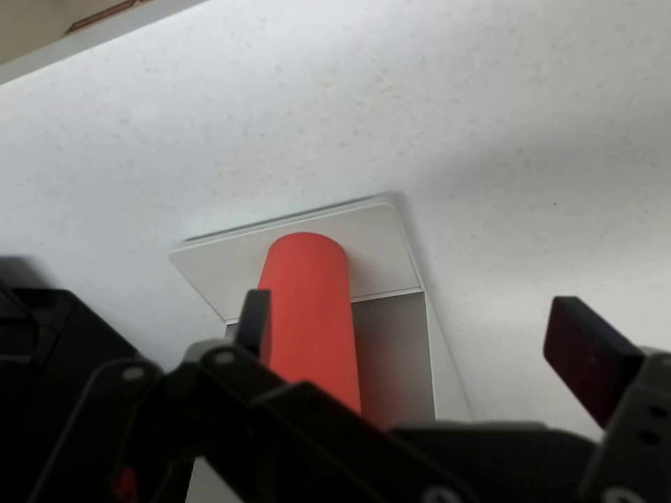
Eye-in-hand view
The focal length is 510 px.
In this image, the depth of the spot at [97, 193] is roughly 37.1 cm.
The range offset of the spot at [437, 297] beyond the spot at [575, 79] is 14.6 cm.
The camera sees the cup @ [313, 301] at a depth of 31.7 cm.
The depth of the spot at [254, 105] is 31.4 cm.
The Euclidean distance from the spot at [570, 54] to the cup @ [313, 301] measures 20.0 cm.
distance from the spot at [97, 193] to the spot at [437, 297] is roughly 28.3 cm
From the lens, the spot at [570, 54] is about 28.4 cm away.
